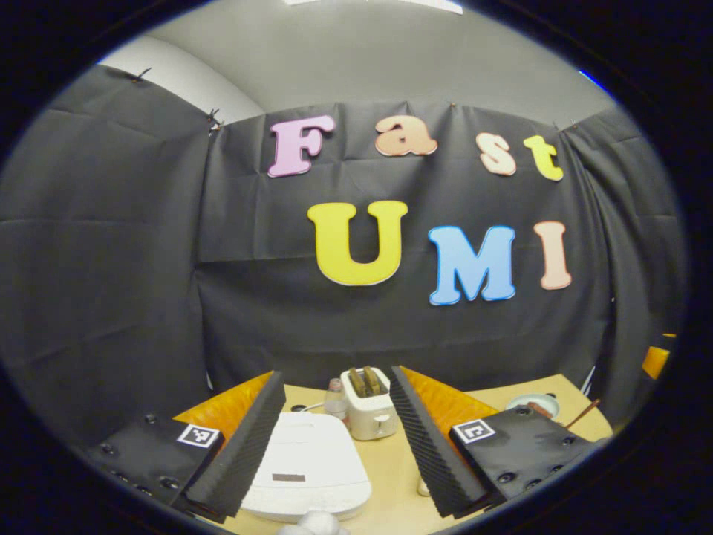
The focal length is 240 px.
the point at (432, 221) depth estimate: 83cm.
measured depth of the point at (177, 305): 75cm.
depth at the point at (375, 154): 87cm.
